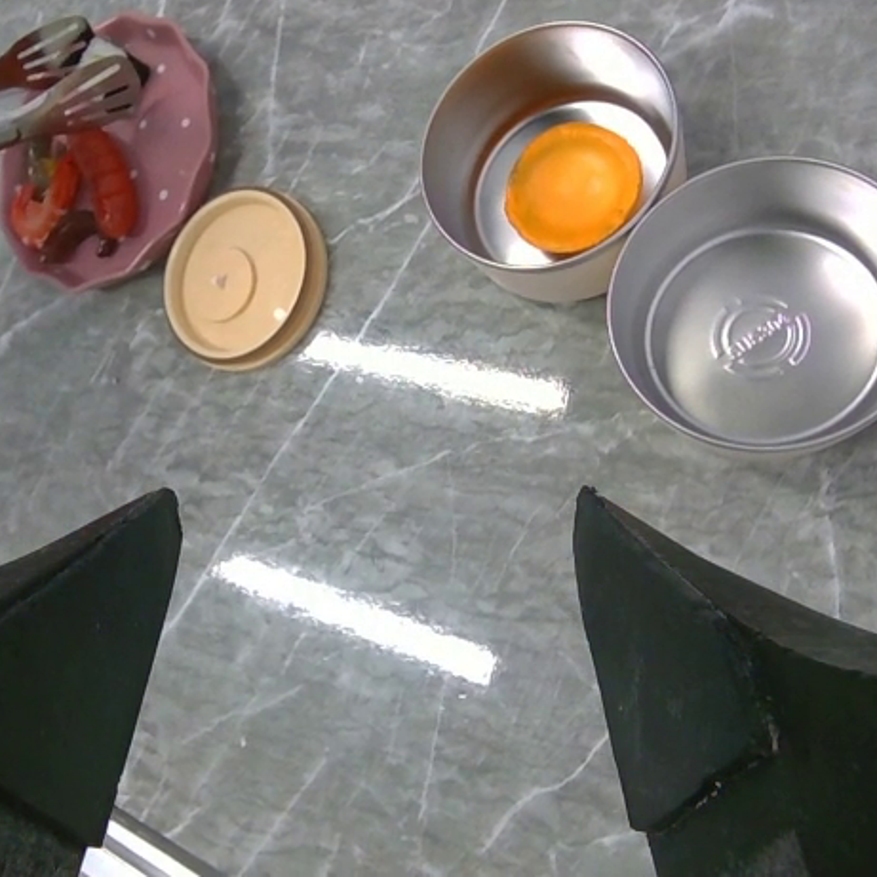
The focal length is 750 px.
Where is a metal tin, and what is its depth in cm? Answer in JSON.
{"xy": [775, 295], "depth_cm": 33.1}
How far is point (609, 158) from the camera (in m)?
0.346
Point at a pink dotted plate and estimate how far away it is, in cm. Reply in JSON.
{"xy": [166, 139], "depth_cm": 49.8}
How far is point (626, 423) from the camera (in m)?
0.360
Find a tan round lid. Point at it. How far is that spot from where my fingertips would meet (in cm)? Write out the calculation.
Where the fingertips would meet: at (371, 509), depth ≈ 14.9 cm
Tan round lid: at (238, 259), depth ≈ 45.7 cm
Forward = object depth − fingertip depth = 45.7 − 14.9 = 30.8 cm
Right of the fingertips ≈ -9.2 cm
Down from the fingertips ≈ -11.4 cm
Distance = √(forward² + right² + down²) = √(30.8² + (-9.2)² + (-11.4)²) = 34.1 cm
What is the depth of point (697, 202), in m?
0.310
